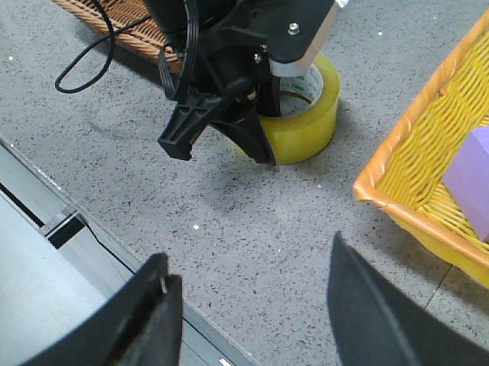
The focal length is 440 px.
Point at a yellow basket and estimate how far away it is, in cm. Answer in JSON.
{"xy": [478, 88], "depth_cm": 41.1}
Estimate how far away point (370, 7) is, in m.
0.552
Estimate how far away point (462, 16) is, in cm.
52.8
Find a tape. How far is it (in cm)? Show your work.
Location: (296, 136)
Opposite edges: (267, 138), (339, 89)
Apparent size = sqrt((339 - 267)**2 + (138 - 89)**2) = 87 px
Real size ~ 7.9 cm
Depth = focal length * real size / apparent size = 440 * 7.9 / 87 = 40.0 cm
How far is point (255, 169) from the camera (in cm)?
40.7
